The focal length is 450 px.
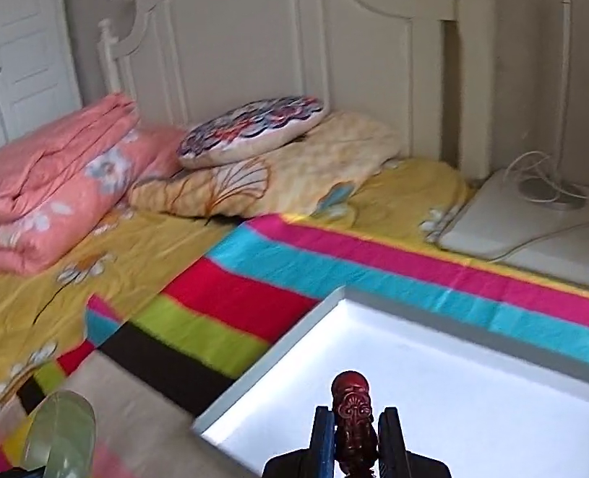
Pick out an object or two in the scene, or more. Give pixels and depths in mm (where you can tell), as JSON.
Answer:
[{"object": "bangle", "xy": [63, 436]}, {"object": "dark red bead bracelet", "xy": [354, 450]}, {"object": "white nightstand", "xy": [587, 241], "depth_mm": 676}, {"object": "tray", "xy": [493, 400], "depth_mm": 262}]

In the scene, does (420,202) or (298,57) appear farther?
(298,57)

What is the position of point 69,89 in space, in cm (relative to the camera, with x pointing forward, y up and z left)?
(201.8, 80.8, 117.1)

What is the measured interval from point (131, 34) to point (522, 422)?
1827 mm

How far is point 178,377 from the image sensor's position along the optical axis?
1.095ft

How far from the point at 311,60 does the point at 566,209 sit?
29.99 inches

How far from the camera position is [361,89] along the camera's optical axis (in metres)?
1.120

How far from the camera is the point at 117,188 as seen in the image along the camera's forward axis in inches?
44.02

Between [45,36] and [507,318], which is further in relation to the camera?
[45,36]

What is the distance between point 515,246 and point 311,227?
0.392 metres

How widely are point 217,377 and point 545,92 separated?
93.5 centimetres

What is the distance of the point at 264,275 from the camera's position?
0.444m

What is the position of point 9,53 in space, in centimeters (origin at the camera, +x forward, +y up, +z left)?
(171.1, 95.5, 139.7)

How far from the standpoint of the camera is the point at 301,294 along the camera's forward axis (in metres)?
0.408

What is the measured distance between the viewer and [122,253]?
2.980ft

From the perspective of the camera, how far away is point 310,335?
1.094ft

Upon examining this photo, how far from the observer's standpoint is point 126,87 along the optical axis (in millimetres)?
1738

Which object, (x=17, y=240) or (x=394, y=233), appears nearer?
(x=394, y=233)
